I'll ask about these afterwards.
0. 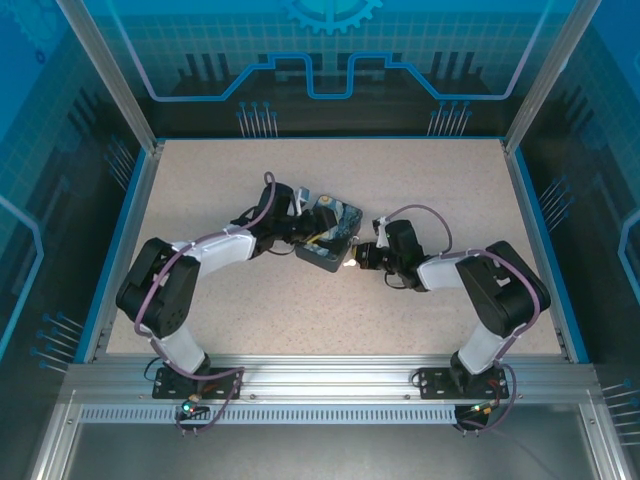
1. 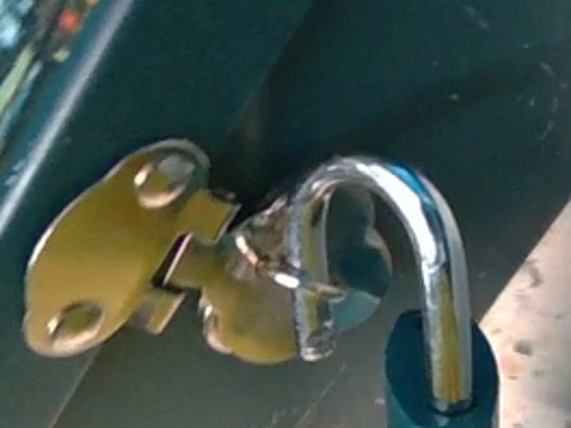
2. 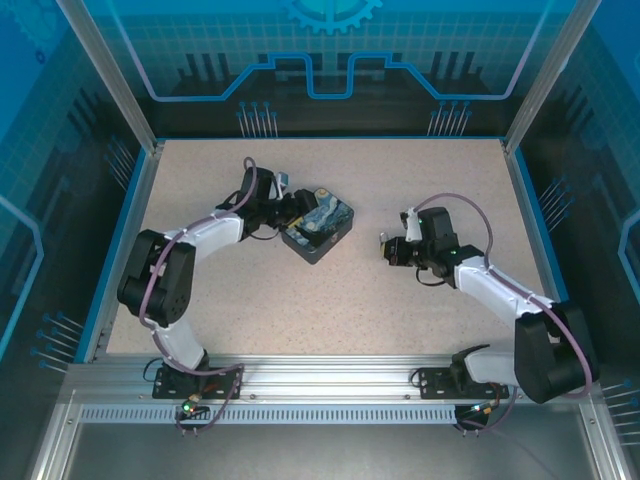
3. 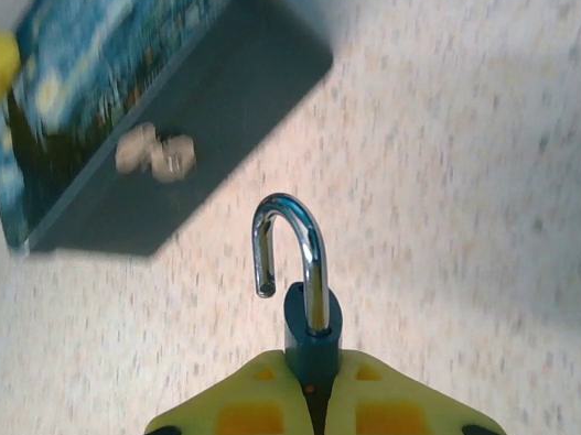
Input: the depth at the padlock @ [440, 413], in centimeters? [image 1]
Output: 7.6 cm.
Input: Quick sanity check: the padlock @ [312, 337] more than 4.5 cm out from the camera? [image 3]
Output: Yes.
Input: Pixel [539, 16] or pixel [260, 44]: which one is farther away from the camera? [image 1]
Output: Pixel [539, 16].
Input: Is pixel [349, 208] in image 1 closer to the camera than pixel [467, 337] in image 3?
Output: Yes.
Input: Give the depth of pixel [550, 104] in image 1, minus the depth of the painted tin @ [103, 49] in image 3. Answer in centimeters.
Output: -9.3 cm.
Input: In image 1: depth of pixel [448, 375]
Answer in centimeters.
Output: 7.5 cm.
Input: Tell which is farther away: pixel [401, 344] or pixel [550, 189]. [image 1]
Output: Pixel [550, 189].
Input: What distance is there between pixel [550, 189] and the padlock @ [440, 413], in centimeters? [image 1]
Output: 4.7 cm.
